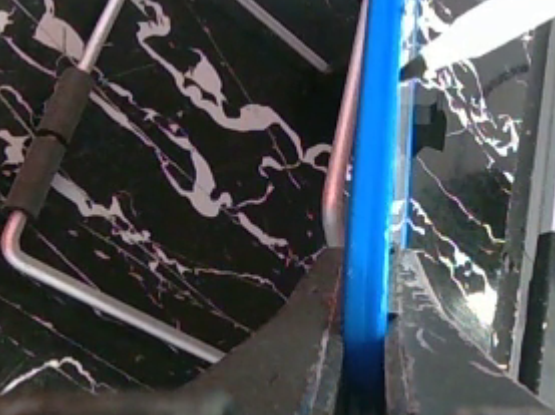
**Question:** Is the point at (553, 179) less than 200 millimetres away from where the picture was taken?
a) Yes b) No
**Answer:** b) No

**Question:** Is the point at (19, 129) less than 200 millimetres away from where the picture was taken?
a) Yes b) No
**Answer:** b) No

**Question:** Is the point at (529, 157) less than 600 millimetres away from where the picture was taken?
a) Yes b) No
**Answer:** a) Yes

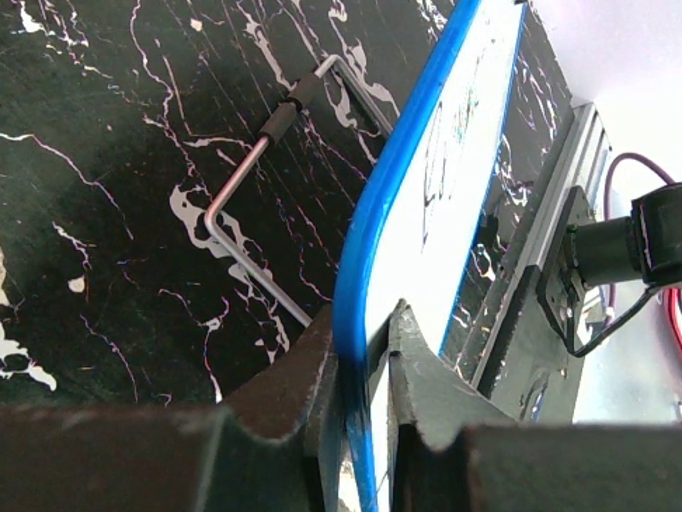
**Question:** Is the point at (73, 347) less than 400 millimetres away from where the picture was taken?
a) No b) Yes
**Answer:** b) Yes

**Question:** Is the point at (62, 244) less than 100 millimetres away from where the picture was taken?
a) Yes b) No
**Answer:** b) No

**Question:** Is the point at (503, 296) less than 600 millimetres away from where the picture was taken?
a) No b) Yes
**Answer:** b) Yes

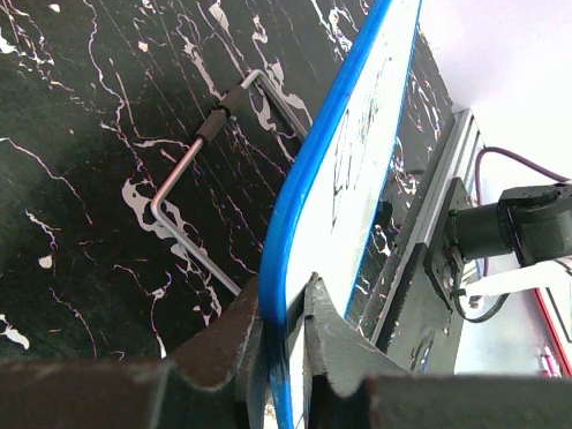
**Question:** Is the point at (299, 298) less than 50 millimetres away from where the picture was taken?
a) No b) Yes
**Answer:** a) No

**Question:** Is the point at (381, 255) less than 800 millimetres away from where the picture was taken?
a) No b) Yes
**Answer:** b) Yes

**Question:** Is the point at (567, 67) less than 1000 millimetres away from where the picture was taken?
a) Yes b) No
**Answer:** a) Yes

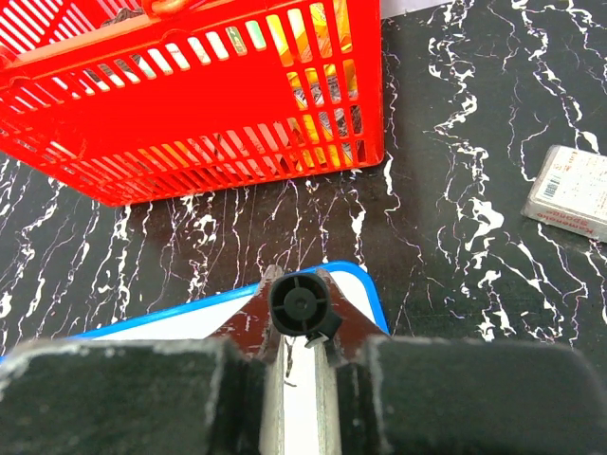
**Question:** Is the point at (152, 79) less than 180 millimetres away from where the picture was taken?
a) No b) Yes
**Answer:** a) No

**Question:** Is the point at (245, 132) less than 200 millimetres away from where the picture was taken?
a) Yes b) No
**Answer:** b) No

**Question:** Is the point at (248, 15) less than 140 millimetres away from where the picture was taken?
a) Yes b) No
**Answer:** b) No

